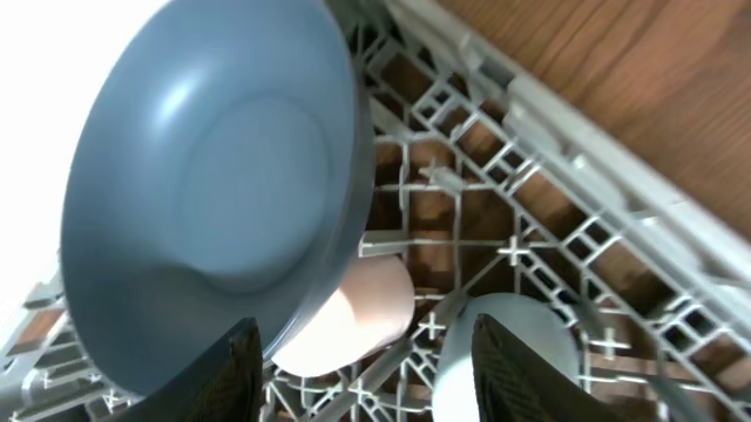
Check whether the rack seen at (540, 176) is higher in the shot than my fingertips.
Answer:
Yes.
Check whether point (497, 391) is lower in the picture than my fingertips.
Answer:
Yes.
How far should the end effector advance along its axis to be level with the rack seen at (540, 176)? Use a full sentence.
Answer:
The approach-axis offset between the TCP and the rack seen at (540, 176) is 16.3 cm.
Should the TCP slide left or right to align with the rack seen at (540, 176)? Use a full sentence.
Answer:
With respect to the fingers, the rack seen at (540, 176) is located on the right.
